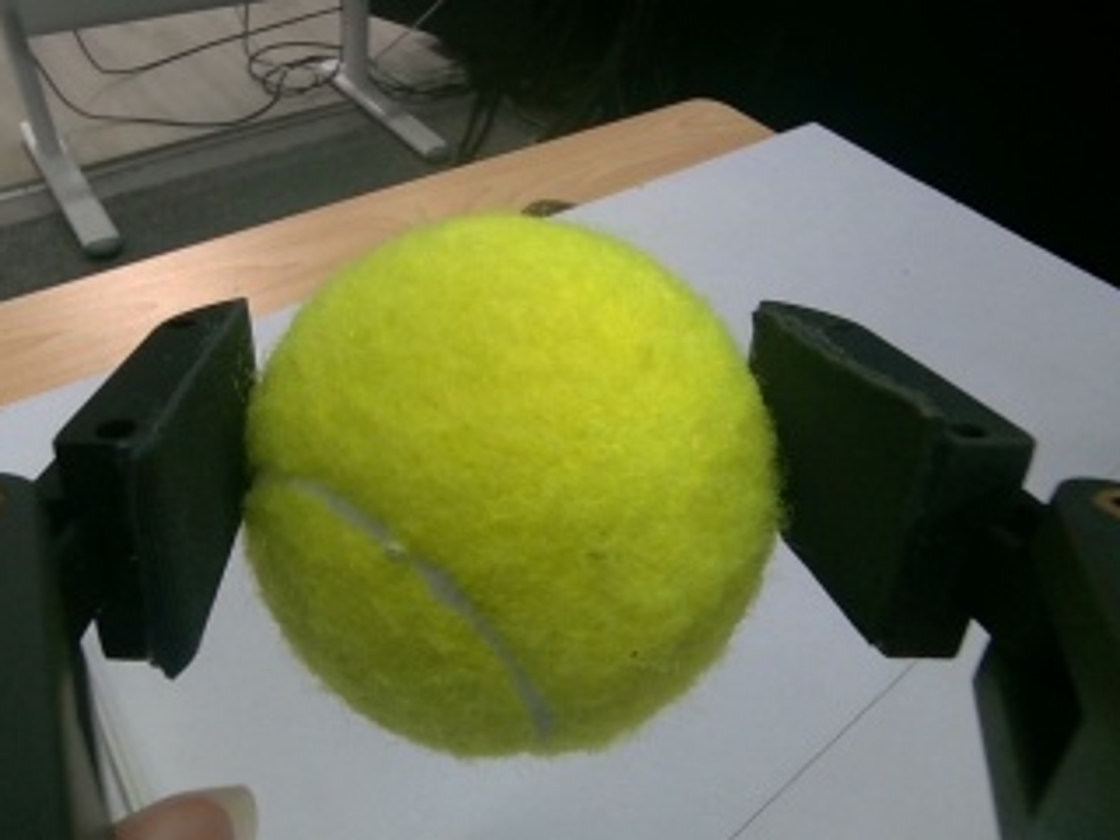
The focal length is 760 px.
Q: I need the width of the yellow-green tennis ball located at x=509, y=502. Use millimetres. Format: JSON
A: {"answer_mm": 66}
